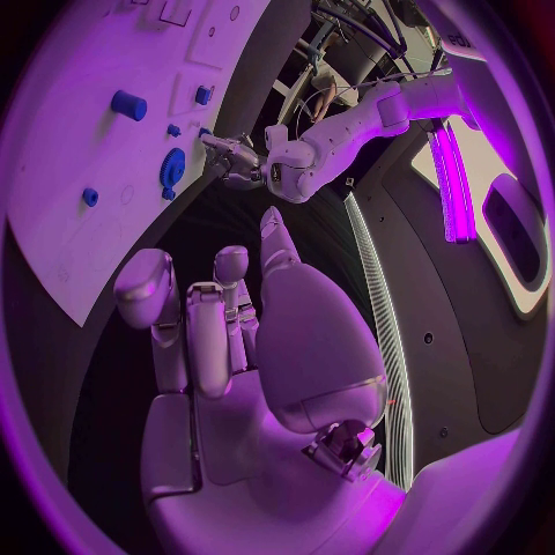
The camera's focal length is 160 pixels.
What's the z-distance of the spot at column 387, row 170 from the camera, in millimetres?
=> 1895
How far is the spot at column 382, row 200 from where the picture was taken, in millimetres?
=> 1859
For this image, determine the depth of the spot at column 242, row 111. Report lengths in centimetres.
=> 38.7
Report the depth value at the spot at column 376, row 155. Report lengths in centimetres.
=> 213.3
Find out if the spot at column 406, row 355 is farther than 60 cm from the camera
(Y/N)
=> Y
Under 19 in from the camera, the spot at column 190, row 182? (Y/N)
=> Y
